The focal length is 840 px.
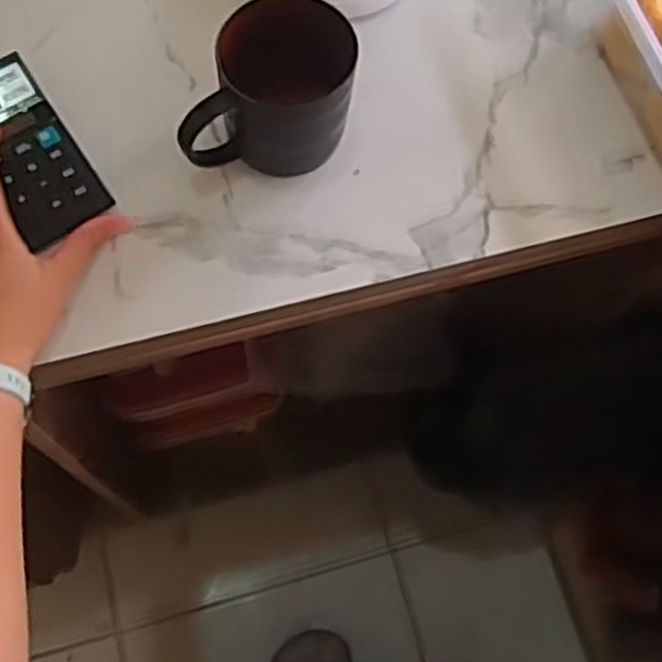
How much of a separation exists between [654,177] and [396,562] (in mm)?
837

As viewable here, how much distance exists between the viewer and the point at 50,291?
0.502m

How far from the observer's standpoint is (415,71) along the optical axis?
57.8 centimetres

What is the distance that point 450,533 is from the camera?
125.5 centimetres

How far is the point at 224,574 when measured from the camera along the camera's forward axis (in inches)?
50.10

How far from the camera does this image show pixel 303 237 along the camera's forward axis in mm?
544

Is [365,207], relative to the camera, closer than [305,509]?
Yes

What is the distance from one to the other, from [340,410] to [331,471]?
10.2cm

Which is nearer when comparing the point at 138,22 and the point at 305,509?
the point at 138,22

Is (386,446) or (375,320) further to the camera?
(386,446)

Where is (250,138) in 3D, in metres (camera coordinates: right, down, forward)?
(-0.050, -0.120, 0.513)

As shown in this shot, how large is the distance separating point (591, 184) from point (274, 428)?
73.4 cm

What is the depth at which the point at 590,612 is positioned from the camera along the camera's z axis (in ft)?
3.874

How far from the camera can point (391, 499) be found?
1.255 meters

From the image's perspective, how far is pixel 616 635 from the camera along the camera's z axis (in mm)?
1139

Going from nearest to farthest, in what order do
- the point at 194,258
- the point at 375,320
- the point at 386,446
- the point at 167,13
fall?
the point at 194,258
the point at 167,13
the point at 375,320
the point at 386,446

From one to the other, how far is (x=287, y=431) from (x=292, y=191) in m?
0.700

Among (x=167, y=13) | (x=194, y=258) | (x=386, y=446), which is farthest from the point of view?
(x=386, y=446)

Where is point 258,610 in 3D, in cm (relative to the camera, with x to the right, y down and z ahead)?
(-10.6, 39.6, 128.1)

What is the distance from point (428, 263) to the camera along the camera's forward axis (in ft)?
1.775

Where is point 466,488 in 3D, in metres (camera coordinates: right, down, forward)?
(0.157, 0.178, 1.010)

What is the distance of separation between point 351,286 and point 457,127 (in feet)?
0.453

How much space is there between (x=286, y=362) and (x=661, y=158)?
0.469 m
